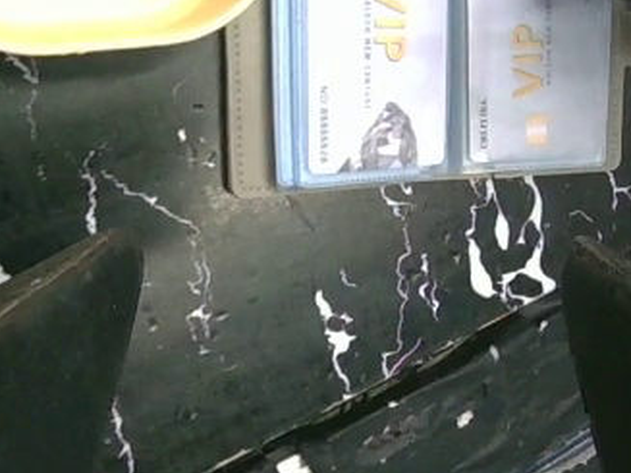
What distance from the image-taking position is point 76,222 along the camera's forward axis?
0.235 meters

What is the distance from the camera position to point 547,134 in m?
0.277

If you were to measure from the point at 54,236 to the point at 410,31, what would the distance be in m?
0.131

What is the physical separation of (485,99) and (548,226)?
0.233 ft

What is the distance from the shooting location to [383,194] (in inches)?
10.80

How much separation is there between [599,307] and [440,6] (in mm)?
157

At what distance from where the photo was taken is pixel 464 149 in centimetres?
26.8

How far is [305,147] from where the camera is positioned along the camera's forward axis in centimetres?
24.1

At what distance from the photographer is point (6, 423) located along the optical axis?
9.9cm

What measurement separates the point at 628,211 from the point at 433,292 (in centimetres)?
10.2

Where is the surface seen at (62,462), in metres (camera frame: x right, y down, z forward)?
(-0.037, 0.033, 0.118)

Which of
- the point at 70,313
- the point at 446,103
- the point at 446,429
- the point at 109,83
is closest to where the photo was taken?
the point at 70,313

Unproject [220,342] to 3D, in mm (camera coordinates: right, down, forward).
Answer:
(-31, 35, 262)

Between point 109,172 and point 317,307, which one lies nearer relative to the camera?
point 109,172

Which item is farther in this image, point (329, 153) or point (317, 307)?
point (317, 307)

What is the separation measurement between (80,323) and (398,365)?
0.615 ft

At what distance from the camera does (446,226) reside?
0.288 meters

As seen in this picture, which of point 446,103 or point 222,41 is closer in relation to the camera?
point 222,41

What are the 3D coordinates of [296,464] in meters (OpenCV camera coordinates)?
(-0.007, 0.083, 0.288)

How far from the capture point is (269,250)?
0.857 feet

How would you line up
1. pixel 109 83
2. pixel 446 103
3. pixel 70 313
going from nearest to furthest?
pixel 70 313 → pixel 109 83 → pixel 446 103

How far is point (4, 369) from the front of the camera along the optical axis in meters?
0.098

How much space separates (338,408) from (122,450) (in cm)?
8.0
